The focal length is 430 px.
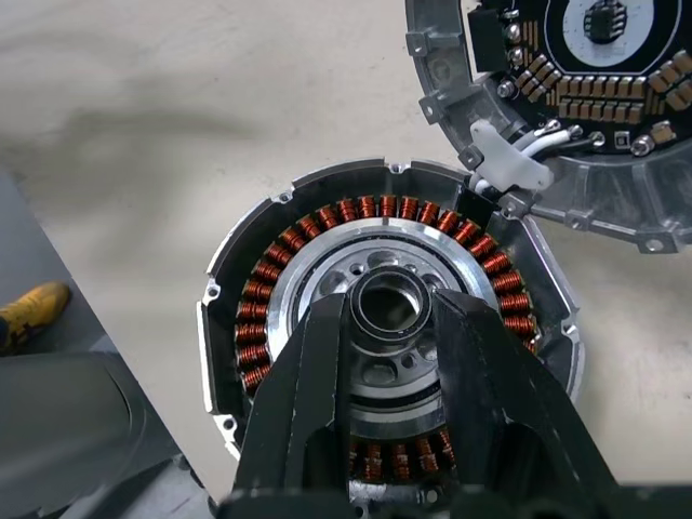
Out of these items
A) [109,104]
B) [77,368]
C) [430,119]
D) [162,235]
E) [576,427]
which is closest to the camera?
[576,427]

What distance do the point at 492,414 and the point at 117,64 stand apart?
22.2cm

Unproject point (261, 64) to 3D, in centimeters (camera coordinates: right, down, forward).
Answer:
(-3.8, -9.1, 18.9)

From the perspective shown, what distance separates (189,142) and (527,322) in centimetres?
14.4

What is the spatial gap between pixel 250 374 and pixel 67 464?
0.731 ft

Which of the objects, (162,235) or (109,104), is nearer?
(162,235)

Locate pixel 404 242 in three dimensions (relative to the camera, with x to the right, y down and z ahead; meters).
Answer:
(0.016, -0.006, 0.117)

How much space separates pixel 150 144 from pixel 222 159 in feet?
0.110

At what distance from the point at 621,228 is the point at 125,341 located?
14.5 cm

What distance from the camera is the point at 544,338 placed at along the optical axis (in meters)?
0.107

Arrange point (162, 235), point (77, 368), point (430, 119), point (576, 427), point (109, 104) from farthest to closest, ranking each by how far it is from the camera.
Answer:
point (77, 368)
point (109, 104)
point (162, 235)
point (430, 119)
point (576, 427)

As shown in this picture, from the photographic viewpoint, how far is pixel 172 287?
0.146 m

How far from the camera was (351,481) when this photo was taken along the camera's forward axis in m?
0.091

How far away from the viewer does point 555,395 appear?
0.066m

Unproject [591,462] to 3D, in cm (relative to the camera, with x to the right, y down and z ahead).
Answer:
(3.3, 2.6, 5.7)

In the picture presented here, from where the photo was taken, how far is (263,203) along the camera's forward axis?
4.69 inches

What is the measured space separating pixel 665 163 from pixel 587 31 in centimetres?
3.0

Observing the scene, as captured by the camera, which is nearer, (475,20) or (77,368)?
(475,20)

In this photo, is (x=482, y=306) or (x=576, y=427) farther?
(x=482, y=306)

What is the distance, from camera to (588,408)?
11.9 cm

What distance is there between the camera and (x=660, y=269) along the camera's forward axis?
0.441 feet

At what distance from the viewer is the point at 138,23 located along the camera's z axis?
0.209m

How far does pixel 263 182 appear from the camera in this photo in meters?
0.162
